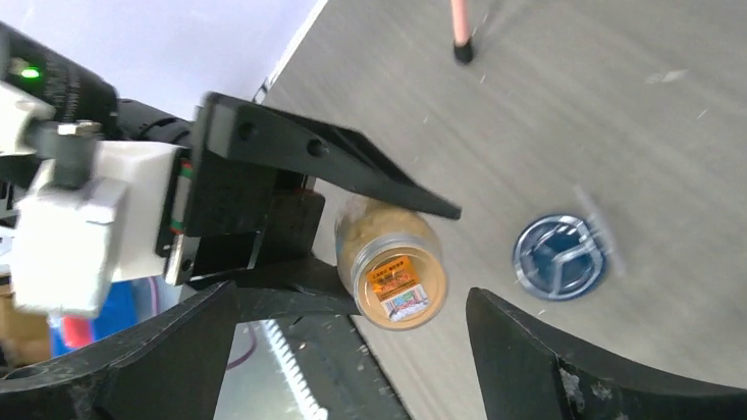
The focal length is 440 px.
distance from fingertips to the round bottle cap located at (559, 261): 28.7cm
